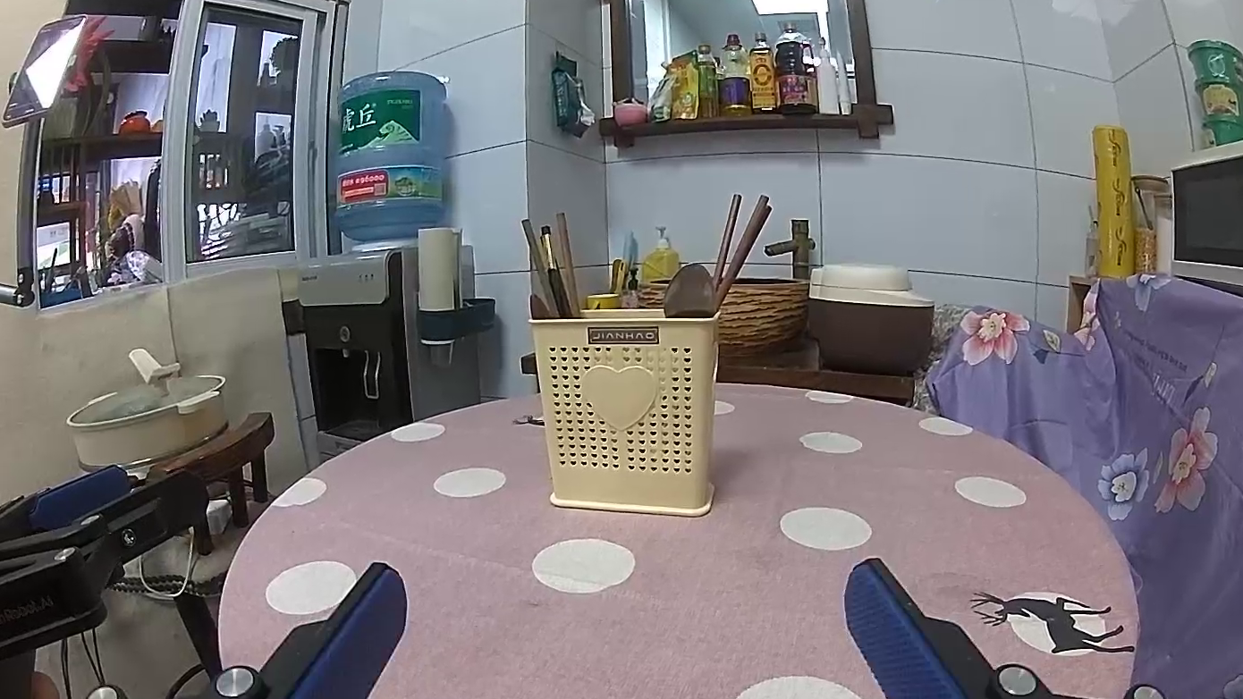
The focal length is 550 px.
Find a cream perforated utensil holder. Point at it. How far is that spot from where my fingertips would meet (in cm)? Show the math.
Where the fingertips would meet: pixel (630, 561), depth ≈ 12.9 cm
Cream perforated utensil holder: pixel (626, 383), depth ≈ 40.8 cm
Forward = object depth - fingertip depth = 40.8 - 12.9 = 27.9 cm
Right of the fingertips ≈ -0.1 cm
Down from the fingertips ≈ -5.6 cm
Total distance = √(forward² + right² + down²) = √(27.9² + (-0.1)² + (-5.6)²) = 28.5 cm
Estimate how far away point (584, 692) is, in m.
0.244
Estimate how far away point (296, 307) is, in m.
1.106
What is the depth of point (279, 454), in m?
1.104
